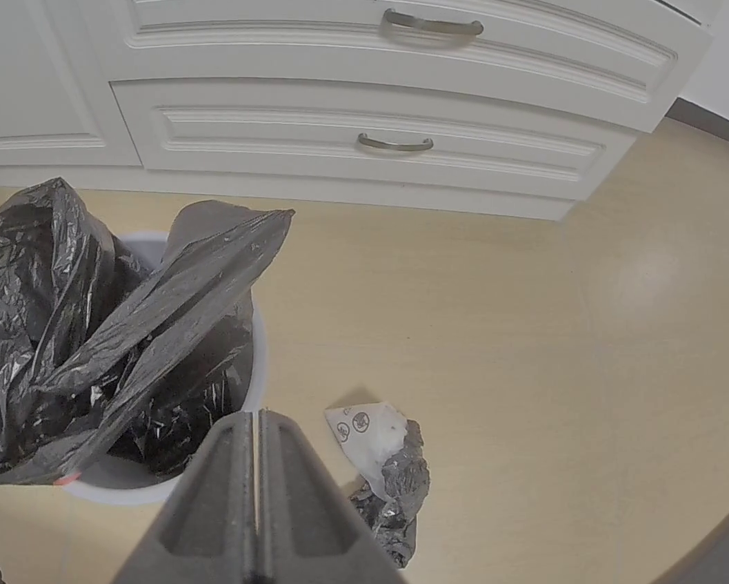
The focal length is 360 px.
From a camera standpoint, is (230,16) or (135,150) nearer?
(230,16)

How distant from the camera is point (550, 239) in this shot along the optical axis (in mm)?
706

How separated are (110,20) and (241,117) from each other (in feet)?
0.703

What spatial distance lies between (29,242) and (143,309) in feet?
0.291

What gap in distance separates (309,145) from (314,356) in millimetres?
306

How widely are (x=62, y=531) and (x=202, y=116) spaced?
615mm

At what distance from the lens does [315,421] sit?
18.79 inches

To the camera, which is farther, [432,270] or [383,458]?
[432,270]

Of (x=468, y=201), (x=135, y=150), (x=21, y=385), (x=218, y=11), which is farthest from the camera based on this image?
(x=468, y=201)

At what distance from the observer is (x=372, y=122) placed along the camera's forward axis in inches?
18.18

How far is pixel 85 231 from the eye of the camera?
16.3 cm

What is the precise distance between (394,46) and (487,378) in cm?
46.8

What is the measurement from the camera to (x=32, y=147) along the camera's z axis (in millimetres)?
400

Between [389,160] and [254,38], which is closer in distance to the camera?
[254,38]

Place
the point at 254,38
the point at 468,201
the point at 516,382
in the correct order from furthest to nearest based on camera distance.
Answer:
the point at 468,201
the point at 516,382
the point at 254,38

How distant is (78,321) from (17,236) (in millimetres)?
65

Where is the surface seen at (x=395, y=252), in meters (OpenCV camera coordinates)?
(0.053, -0.064, 0.615)

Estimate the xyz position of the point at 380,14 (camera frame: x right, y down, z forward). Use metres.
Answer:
(0.035, -0.281, 0.313)

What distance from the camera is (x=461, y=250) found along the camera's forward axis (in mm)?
648

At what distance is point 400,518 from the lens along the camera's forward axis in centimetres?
40.9

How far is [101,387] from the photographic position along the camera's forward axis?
0.164 metres

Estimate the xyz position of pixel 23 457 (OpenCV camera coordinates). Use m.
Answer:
(-0.207, 0.122, 0.156)

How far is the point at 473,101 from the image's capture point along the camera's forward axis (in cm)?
43.5
